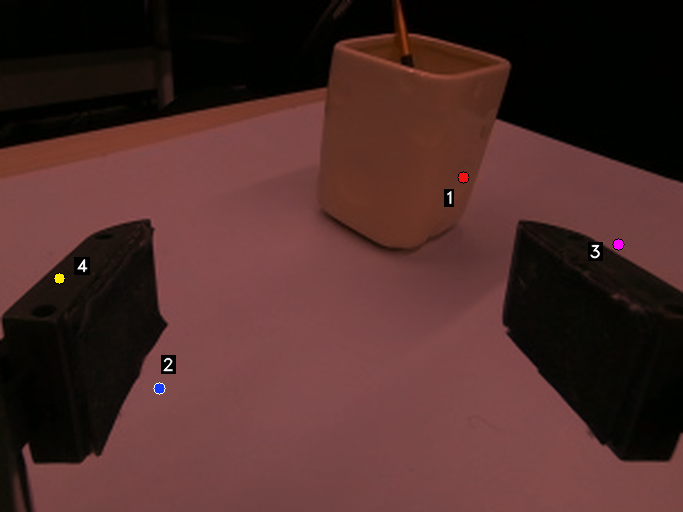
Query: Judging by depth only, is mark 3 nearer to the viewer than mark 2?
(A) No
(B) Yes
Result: A
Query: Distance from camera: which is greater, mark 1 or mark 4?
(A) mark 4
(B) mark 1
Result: B
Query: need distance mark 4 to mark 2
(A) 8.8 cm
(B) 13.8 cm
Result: B
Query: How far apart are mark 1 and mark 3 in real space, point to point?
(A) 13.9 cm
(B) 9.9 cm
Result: A
